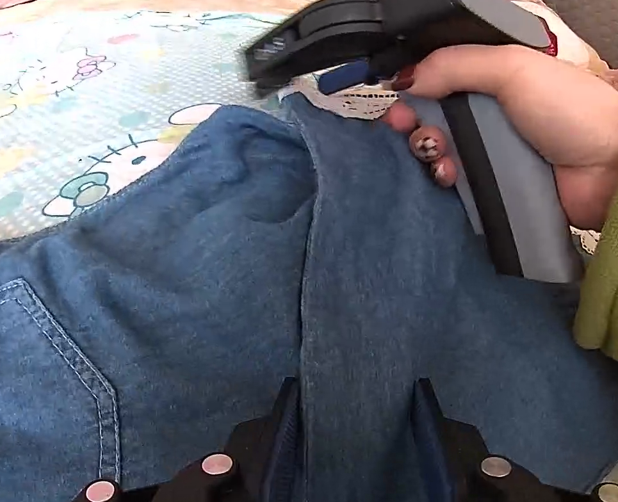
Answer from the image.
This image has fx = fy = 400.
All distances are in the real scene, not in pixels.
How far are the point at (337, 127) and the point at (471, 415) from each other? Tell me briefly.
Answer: That's roughly 14.7cm.
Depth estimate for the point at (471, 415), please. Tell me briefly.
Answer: 12.4cm or so.
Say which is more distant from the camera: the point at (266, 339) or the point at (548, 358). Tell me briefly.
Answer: That's the point at (548, 358).
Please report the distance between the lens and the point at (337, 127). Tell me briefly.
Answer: It's roughly 19.4cm from the lens.
